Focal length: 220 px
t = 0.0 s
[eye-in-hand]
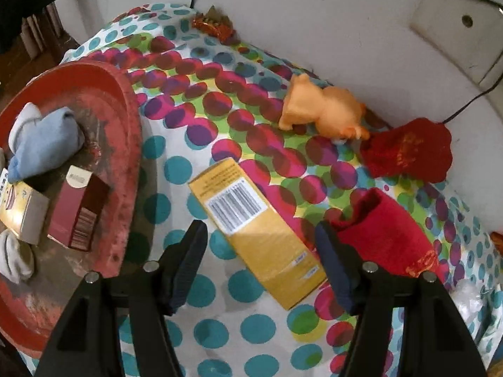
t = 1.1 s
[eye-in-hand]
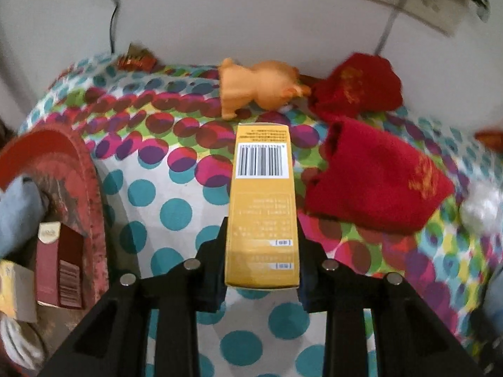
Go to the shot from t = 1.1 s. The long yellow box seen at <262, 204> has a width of 2.9 cm.
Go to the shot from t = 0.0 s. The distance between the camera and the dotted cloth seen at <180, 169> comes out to 17.0 cm.
